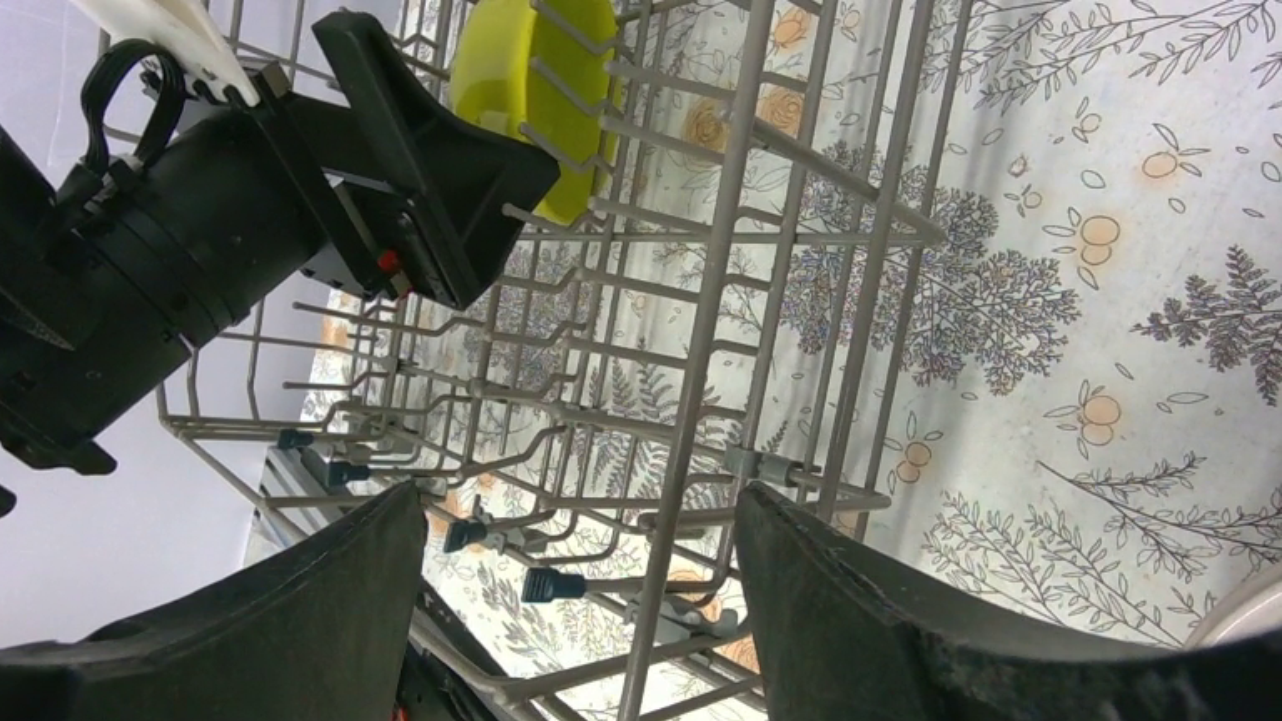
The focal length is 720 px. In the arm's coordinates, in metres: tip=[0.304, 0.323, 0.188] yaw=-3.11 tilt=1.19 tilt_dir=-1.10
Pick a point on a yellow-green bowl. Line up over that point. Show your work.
Yellow-green bowl: pixel (503, 92)
Going straight down, the gripper lands at: (929, 496)
Offset right in the image ~ -0.114 m
Offset up in the image ~ 0.165 m
Image right, in the arm's axes = (cos(yaw), sin(yaw)) = (cos(-3.11), sin(-3.11)) = (-1.000, -0.032)
Image up, in the arm's axes = (-sin(yaw), cos(yaw)) = (0.032, -1.000)
Move = offset right * image right + offset up * image up = -0.114 * (-1.000, -0.032) + 0.165 * (0.032, -1.000) = (0.119, -0.161) m
New position = tip + move = (0.304, 0.323) + (0.119, -0.161) = (0.423, 0.162) m
Distance to move = sqrt(0.119**2 + (-0.161)**2) = 0.200 m
Lined up to begin with (within 0.02 m)? 0.200 >= 0.02, so no
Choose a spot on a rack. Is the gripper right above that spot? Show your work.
Rack: pixel (503, 416)
Going straight down, the gripper lands at: (929, 496)
Offset right in the image ~ -0.257 m
Offset up in the image ~ 0.051 m
Image right, in the arm's axes = (cos(yaw), sin(yaw)) = (cos(-3.11), sin(-3.11)) = (-1.000, -0.032)
Image up, in the arm's axes = (-sin(yaw), cos(yaw)) = (0.032, -1.000)
Move = offset right * image right + offset up * image up = -0.257 * (-1.000, -0.032) + 0.051 * (0.032, -1.000) = (0.259, -0.043) m
New position = tip + move = (0.304, 0.323) + (0.259, -0.043) = (0.563, 0.280) m
Distance to move = sqrt(0.259**2 + (-0.043)**2) = 0.263 m
Lined up (within 0.02 m)? 0.263 >= 0.02, so no
